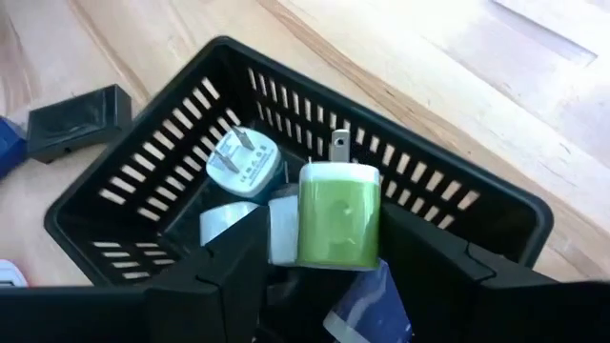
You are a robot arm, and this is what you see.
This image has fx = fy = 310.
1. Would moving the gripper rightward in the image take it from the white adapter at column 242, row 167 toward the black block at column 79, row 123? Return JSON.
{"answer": "no"}
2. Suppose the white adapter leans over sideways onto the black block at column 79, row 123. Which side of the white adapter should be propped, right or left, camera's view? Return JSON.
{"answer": "left"}
